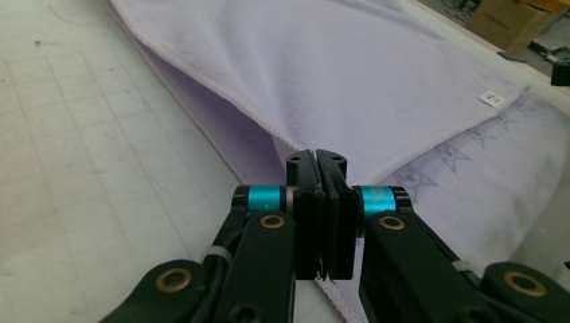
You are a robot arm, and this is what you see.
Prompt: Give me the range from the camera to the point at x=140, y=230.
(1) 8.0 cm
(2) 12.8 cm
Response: (2) 12.8 cm

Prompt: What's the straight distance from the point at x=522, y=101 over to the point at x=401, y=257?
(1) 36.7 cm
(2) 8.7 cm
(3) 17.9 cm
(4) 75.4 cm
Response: (1) 36.7 cm

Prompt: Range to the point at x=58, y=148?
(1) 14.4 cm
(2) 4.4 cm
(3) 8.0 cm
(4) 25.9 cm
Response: (1) 14.4 cm

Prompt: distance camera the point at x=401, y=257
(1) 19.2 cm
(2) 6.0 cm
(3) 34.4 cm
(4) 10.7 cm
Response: (2) 6.0 cm

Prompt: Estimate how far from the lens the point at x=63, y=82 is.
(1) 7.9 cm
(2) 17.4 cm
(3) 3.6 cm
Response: (2) 17.4 cm

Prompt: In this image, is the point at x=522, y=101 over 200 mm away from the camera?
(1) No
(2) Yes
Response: (2) Yes

